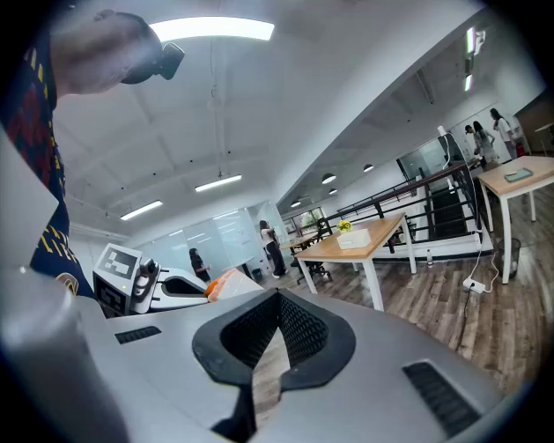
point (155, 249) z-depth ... 10.7 feet
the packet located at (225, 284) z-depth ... 0.5 feet
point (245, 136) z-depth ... 10.1 feet
